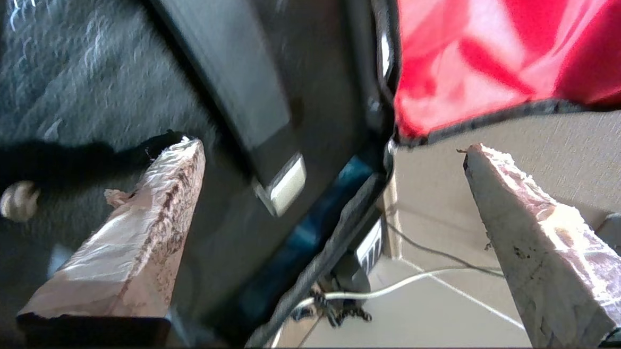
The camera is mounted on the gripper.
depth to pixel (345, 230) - 24.8 cm
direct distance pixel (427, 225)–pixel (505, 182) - 50.8 cm
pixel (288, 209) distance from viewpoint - 20.9 cm
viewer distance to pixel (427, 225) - 57.9 cm
